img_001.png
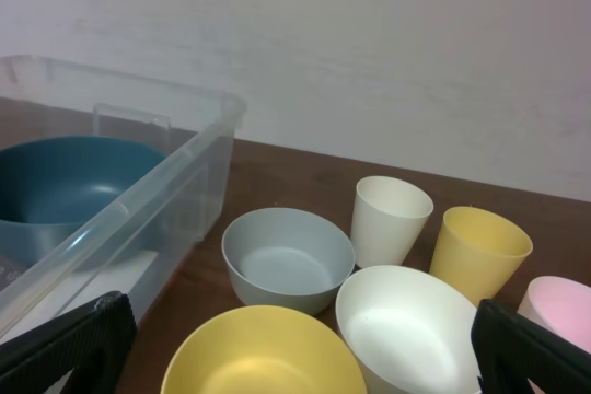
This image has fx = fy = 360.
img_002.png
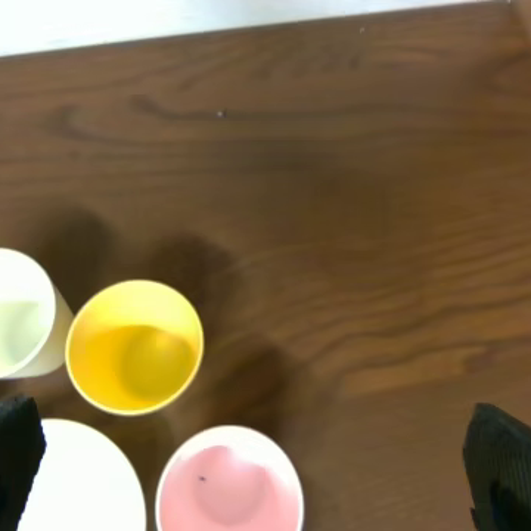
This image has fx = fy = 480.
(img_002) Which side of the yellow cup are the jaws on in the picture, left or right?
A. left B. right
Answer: B. right
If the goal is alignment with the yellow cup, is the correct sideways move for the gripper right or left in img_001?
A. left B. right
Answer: B. right
